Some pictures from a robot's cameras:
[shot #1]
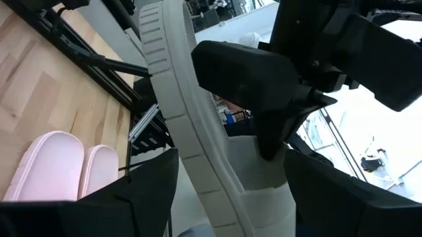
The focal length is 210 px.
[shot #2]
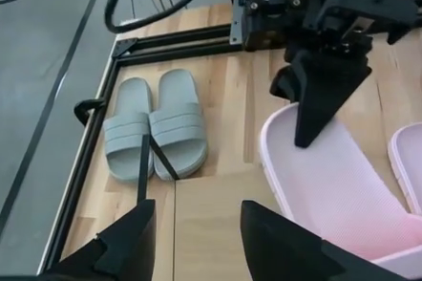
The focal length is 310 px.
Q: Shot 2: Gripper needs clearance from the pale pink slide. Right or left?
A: Left.
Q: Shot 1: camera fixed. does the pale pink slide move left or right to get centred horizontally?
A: Right.
